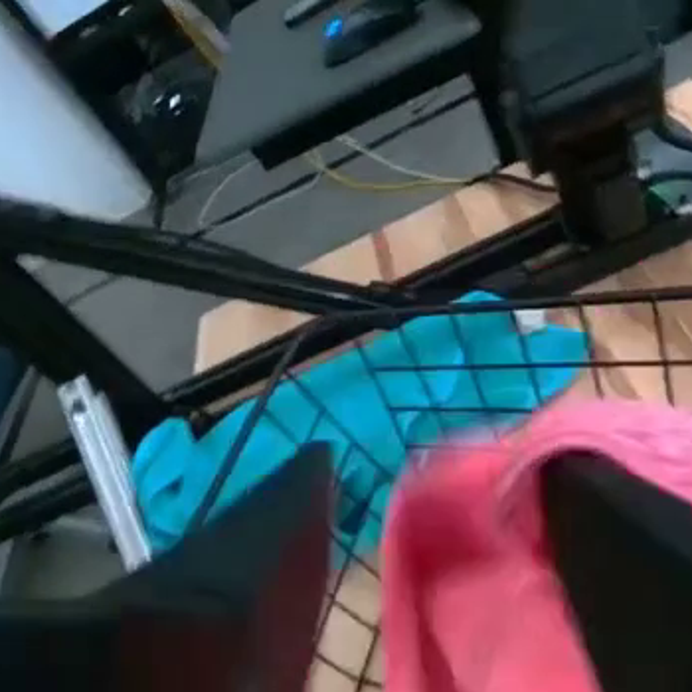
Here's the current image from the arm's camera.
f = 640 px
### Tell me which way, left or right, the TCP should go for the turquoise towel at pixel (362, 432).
The turquoise towel at pixel (362, 432) lies to the gripper's left.

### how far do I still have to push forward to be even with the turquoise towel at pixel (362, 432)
The axial distance from the jaws to the turquoise towel at pixel (362, 432) is 27.1 cm.

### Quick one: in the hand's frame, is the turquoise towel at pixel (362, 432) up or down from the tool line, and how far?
The gripper's vertical error to the turquoise towel at pixel (362, 432), expressed in its own frame, is 13.2 cm down.

